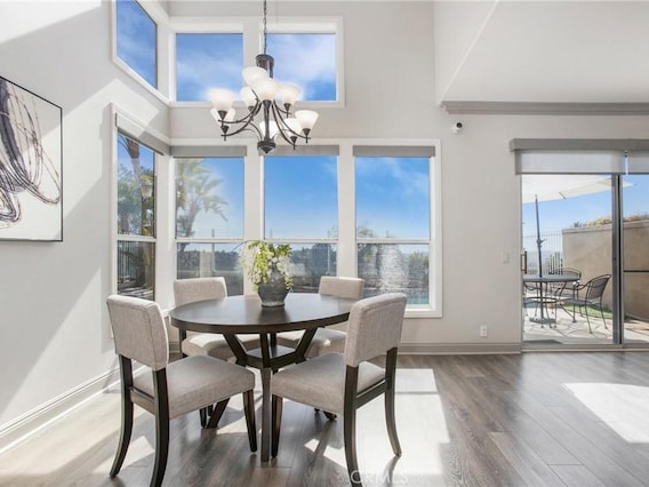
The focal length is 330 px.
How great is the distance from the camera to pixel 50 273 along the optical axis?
7.59ft

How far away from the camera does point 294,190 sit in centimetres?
383

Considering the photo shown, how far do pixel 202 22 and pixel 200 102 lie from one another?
35.6 inches

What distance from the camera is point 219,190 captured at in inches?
153

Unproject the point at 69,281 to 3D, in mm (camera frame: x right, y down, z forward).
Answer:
(-1808, 272, 2458)

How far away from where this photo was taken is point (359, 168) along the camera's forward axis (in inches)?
149

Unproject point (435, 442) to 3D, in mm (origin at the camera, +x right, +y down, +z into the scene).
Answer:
(672, 1196, 1973)

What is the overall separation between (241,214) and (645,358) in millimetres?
4593

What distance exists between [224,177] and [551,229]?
12.4 feet

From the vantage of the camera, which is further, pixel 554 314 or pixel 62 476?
pixel 554 314

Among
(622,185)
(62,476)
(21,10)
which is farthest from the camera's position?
(622,185)

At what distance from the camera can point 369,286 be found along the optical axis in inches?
150

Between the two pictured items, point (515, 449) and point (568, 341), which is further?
point (568, 341)

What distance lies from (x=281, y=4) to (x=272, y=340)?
364cm

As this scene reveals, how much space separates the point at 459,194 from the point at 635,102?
214 cm

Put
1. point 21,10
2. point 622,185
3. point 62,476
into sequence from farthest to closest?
point 622,185 > point 21,10 > point 62,476

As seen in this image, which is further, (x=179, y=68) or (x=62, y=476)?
(x=179, y=68)

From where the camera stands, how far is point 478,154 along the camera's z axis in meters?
3.64

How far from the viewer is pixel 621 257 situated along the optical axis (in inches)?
142

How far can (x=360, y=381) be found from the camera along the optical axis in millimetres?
1725

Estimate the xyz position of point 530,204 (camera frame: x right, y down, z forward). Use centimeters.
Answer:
(235, -45, 369)

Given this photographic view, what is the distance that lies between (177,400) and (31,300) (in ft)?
4.38

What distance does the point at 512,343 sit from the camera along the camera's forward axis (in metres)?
3.58
